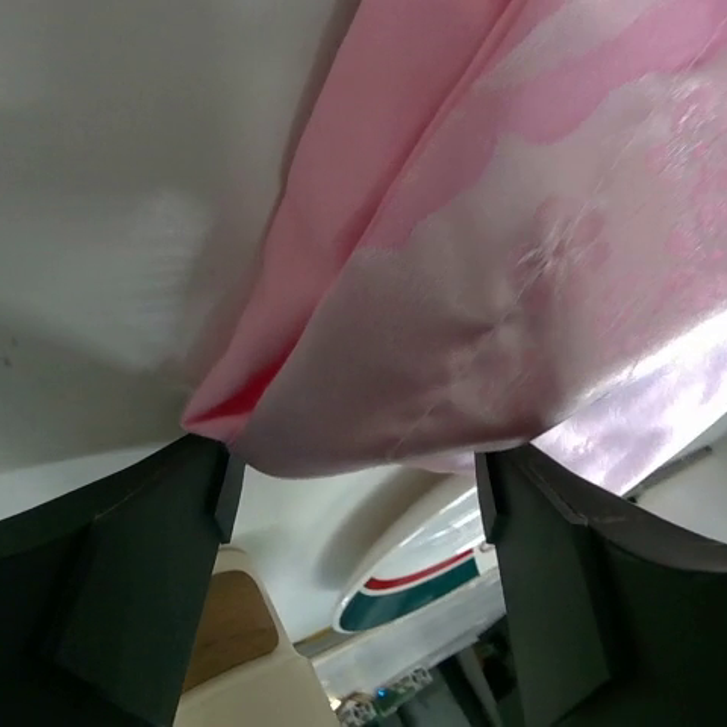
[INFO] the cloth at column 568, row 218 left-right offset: 3.7 centimetres to the right
